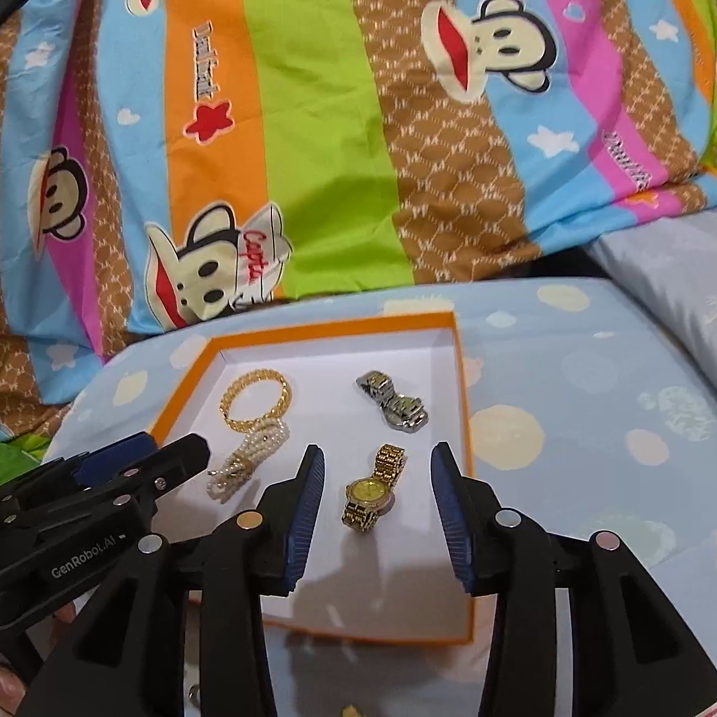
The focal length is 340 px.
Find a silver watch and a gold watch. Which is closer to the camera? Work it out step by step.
Silver watch: at (395, 400), depth ≈ 21.4 cm
Gold watch: at (373, 488), depth ≈ 16.8 cm
Compare the depths: 16.8 < 21.4
Closer to the camera: gold watch
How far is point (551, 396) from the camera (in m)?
0.20
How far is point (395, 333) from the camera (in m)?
0.25
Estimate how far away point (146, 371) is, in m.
0.32
